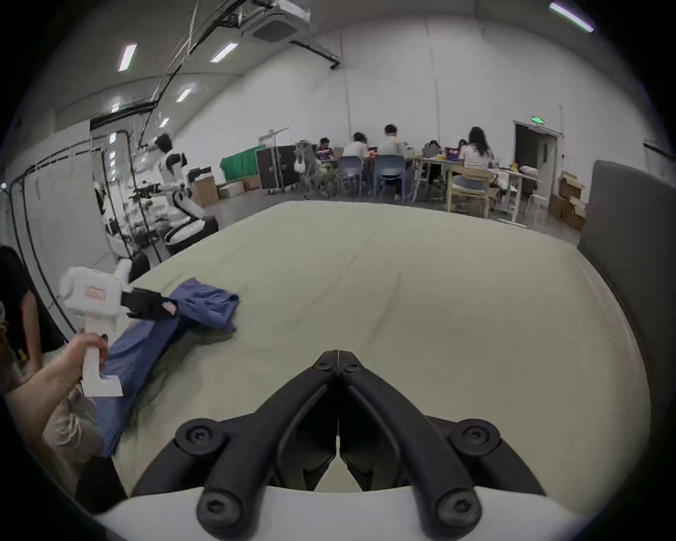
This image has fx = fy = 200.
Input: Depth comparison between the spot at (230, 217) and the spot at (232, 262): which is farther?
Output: the spot at (230, 217)
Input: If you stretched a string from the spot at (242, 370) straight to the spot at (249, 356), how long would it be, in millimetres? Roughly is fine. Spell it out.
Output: thirty-one millimetres
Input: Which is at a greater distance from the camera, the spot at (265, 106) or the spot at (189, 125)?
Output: the spot at (189, 125)
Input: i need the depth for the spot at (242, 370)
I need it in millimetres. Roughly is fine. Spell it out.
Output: two hundred ninety-eight millimetres
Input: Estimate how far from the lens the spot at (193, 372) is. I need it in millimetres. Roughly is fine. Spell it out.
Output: two hundred eighty-five millimetres
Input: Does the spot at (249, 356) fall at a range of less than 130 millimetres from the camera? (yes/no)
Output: no
